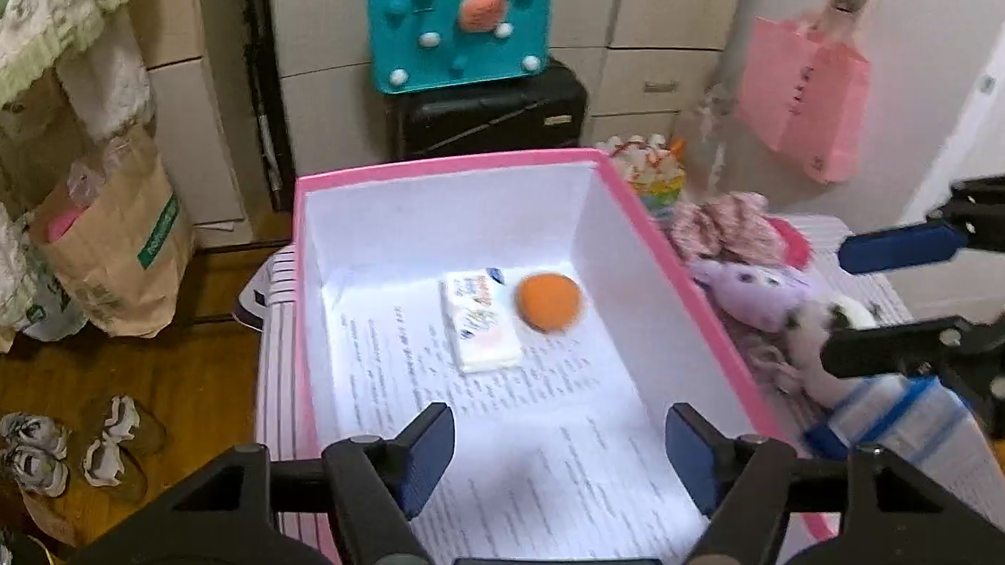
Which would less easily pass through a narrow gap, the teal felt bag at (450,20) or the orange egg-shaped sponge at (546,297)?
the teal felt bag

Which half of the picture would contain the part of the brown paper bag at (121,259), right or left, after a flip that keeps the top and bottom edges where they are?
right

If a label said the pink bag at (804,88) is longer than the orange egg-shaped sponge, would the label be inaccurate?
no

